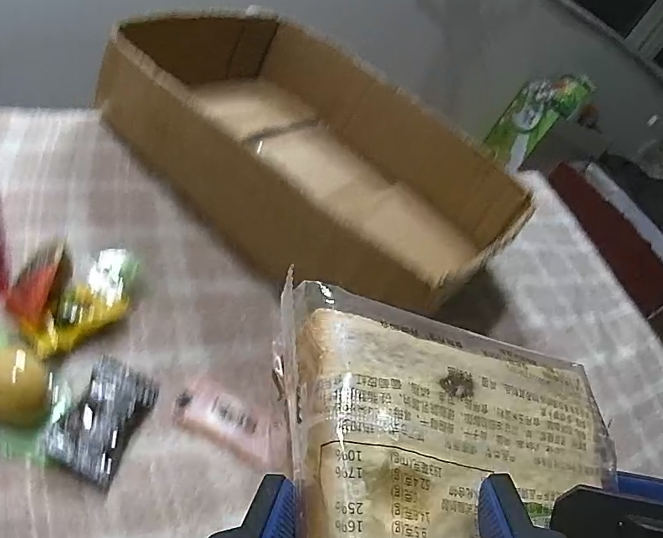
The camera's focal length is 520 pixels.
Operator: farther from camera: the small wrapped candies at column 12, row 375 or the wrapped bread loaf at column 440, row 452?
Robot: the small wrapped candies
Operator: Need to know how much deeper pixel column 655, row 219 is than pixel column 450, row 428. [cm]
Robot: about 83.9 centimeters
Operator: Which is more close to camera, pixel column 134, row 459 or pixel column 167, row 59?
Robot: pixel column 134, row 459
Operator: Give the depth of pixel column 557, row 211 relative to the camera. [cm]
Robot: about 48.2 centimeters
